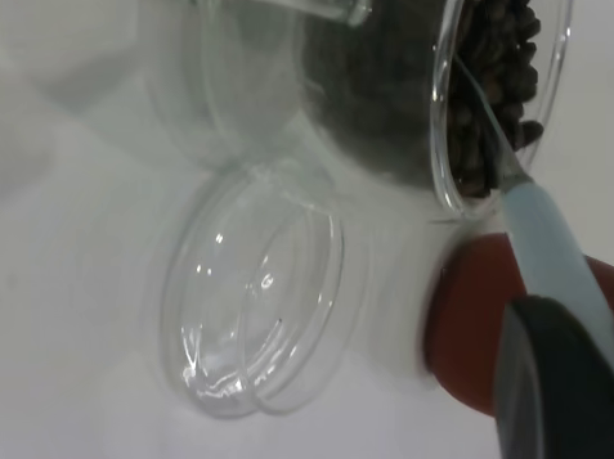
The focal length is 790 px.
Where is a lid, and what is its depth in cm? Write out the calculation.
Pixel: (265, 282)
Opposite edges: (218, 415), (297, 191)
Span in pixels = √((297 − 218)² + (415 − 191)²) = 238 px
Physical span ≈ 8.0 cm
Distance from the camera = focal length × physical span / span in pixels = 790 × 8.0 / 238 = 26.6 cm
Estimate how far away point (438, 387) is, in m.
0.434
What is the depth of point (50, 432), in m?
0.206
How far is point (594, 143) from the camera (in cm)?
60.1
